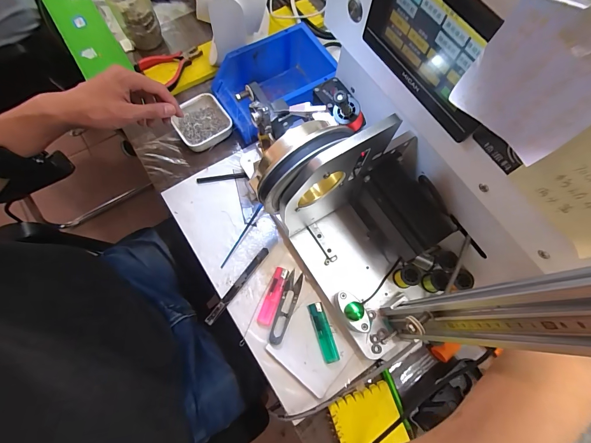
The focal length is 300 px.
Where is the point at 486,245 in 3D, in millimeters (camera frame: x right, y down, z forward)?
(226, 28, 358)

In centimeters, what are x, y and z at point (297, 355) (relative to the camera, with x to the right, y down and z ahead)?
(0.2, 18.1, 40.8)

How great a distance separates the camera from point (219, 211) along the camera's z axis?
47.2 cm

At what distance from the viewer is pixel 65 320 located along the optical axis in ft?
1.18

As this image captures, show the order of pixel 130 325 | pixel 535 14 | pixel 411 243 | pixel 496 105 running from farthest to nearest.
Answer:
pixel 130 325 → pixel 411 243 → pixel 496 105 → pixel 535 14

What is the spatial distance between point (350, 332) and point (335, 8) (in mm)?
375

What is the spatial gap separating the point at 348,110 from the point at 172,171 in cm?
31.2

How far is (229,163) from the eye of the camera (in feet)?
1.62

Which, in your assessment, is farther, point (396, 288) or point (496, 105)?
point (396, 288)

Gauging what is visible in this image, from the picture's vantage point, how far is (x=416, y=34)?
0.24 metres

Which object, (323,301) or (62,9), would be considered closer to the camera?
(323,301)

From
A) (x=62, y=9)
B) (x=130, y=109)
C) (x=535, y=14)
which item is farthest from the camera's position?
(x=62, y=9)

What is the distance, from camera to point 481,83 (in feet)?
0.66

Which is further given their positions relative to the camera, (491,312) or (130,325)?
(130,325)

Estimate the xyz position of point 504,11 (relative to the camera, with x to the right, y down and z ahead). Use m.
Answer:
(0.123, -0.123, 0.177)

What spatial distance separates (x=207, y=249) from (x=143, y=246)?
0.19 m

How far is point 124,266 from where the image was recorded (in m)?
0.52

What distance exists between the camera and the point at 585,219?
0.652ft

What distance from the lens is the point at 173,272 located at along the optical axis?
1.816 feet

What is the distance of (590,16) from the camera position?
149 mm

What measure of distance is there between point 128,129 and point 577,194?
0.57 metres

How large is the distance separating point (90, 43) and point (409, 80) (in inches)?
23.85

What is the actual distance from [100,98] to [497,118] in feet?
1.35
